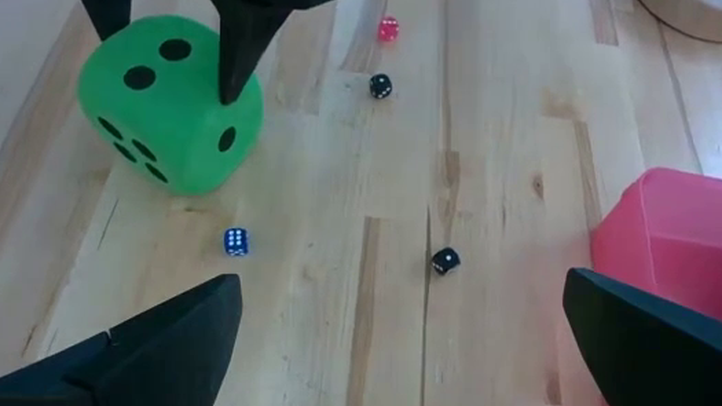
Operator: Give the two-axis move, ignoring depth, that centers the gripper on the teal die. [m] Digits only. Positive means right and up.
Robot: -0.114, 0.013
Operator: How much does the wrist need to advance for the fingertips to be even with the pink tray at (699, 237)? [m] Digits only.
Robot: 0.204
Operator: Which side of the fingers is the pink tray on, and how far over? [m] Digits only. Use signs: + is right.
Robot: 0.228
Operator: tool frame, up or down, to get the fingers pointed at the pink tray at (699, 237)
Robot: down
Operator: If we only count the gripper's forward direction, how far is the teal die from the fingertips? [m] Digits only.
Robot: 0.150
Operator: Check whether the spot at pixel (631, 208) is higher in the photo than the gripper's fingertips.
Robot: yes
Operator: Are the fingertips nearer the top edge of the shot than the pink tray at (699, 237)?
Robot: no
